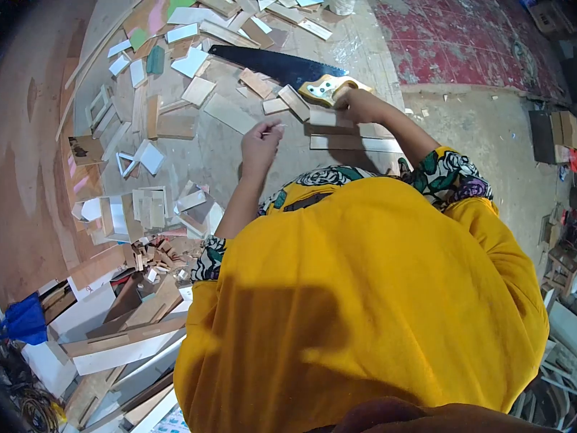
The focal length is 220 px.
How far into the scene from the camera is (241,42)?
1.391ft

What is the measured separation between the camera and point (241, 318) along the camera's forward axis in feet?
0.63

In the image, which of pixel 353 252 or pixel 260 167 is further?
pixel 260 167

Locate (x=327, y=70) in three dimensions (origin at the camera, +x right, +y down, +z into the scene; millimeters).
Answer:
(89, -349, 439)

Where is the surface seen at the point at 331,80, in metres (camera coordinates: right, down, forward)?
(0.097, -0.316, 0.438)

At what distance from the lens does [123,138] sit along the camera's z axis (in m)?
0.52

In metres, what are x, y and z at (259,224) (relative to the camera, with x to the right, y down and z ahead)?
(-0.036, 0.009, 0.269)

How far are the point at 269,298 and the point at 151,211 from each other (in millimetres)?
497

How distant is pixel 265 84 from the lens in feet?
1.50

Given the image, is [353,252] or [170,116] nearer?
[353,252]

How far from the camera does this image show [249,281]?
214 millimetres

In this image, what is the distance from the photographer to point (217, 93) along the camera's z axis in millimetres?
480

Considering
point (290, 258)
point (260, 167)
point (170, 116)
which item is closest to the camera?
point (290, 258)

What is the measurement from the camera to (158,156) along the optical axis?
513 mm

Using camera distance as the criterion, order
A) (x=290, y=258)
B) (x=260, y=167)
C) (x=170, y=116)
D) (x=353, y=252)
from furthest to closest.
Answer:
(x=170, y=116), (x=260, y=167), (x=290, y=258), (x=353, y=252)

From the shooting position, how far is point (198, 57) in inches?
17.40

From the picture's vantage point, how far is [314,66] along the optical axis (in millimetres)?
441

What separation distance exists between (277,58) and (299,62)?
0.182ft

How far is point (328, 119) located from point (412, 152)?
7.71 inches

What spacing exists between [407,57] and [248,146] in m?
1.15

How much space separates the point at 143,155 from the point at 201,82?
0.25 metres

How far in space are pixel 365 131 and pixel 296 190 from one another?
27.1cm
